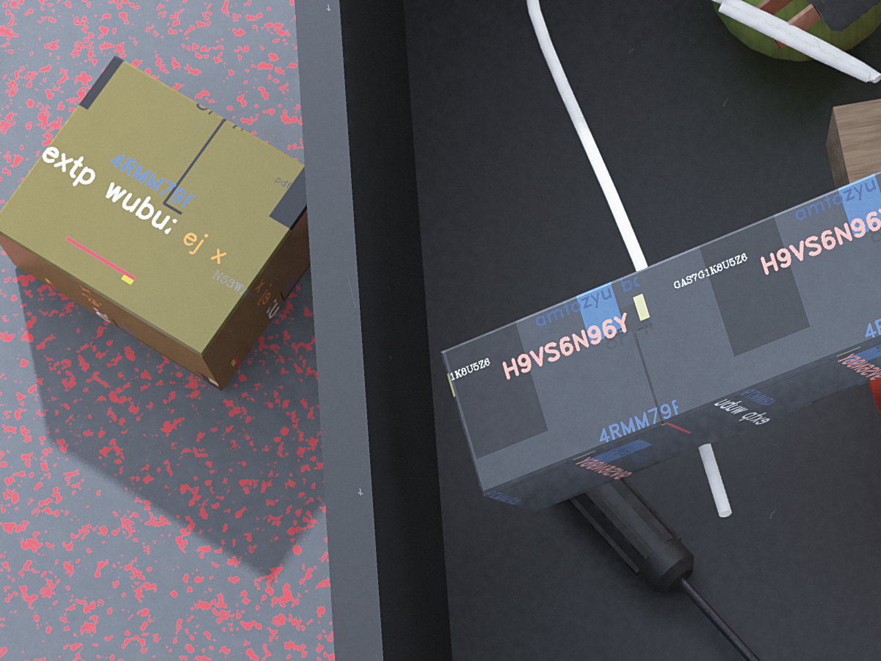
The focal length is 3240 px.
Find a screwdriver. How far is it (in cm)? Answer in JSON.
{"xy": [647, 546], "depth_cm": 98.2}
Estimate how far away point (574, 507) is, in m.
0.997
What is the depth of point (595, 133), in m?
1.050
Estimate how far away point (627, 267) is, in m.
1.032
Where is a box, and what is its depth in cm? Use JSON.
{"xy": [164, 222], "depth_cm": 102.5}
